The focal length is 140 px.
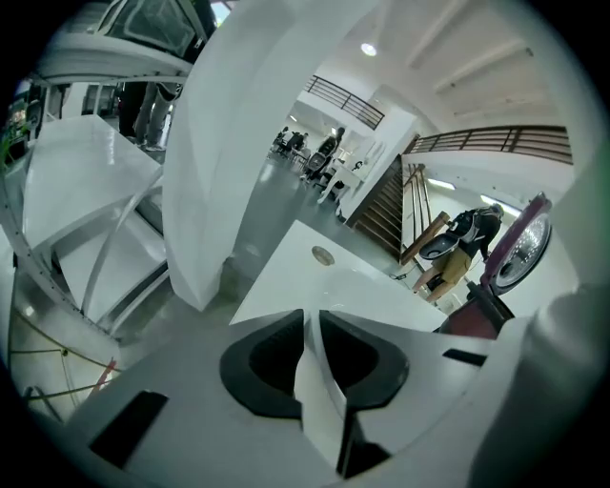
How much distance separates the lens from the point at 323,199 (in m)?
2.429

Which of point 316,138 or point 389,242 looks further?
point 316,138

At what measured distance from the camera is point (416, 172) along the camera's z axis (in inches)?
130.82

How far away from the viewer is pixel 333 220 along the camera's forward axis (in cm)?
233.6

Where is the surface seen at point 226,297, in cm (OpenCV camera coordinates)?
(-51.2, 34.7, 79.7)

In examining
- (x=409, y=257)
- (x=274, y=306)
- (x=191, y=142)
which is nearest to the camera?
(x=274, y=306)

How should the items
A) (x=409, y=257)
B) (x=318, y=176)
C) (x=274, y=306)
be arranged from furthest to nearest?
(x=318, y=176) > (x=409, y=257) > (x=274, y=306)

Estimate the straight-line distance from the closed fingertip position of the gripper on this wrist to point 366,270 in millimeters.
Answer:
307

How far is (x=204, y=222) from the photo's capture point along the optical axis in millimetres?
375

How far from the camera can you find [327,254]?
0.325m

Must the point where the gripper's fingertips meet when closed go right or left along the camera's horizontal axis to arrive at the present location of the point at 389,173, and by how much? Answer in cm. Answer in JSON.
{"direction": "right", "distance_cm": 121.5}

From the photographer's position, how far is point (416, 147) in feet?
12.961

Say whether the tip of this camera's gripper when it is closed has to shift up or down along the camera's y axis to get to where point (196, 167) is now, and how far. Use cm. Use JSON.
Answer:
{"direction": "up", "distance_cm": 24.5}

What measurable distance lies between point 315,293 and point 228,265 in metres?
0.666

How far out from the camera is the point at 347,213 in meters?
2.296

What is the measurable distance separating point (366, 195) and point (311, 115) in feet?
15.430

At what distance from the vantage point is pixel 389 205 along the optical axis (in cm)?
302.5

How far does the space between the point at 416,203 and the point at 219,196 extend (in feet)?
12.724

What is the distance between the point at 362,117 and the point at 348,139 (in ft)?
3.303

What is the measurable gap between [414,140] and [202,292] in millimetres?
7140

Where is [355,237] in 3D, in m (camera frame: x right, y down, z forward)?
(0.766, -0.079, 2.285)

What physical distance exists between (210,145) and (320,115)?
6.080 m

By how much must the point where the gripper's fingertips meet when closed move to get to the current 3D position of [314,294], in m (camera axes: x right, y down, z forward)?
(0.001, 0.025, 0.097)

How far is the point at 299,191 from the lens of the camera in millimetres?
2588

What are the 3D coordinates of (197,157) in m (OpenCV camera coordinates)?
(-0.275, -0.212, 0.275)

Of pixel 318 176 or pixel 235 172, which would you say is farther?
pixel 318 176
